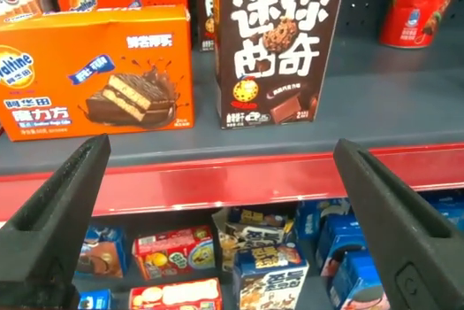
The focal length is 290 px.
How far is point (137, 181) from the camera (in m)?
0.243
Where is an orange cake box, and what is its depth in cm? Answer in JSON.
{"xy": [81, 74], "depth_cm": 24.0}
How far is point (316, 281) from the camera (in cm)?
57.2
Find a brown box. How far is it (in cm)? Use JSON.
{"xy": [272, 34], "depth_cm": 22.3}
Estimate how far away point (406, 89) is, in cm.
33.2
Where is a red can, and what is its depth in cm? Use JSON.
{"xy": [414, 18], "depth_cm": 39.5}
